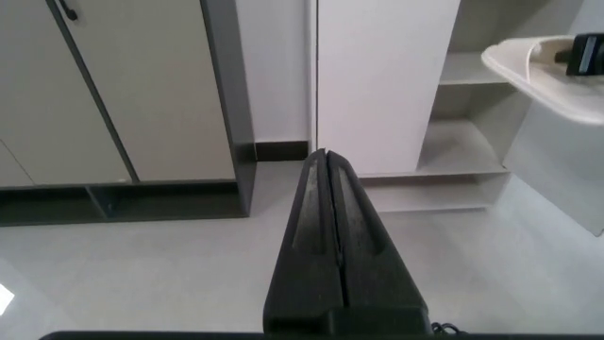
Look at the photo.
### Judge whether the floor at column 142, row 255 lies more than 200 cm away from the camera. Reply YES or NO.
NO

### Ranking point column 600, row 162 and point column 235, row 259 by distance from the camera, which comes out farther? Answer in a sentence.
As for point column 600, row 162 and point column 235, row 259, the farther away is point column 235, row 259.

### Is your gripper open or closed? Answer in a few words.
Closed

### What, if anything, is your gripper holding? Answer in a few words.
Nothing

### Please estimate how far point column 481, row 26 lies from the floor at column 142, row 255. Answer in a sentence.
The floor at column 142, row 255 lies at a distance from point column 481, row 26 of about 103.6 cm.

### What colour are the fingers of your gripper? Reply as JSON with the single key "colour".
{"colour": "black"}

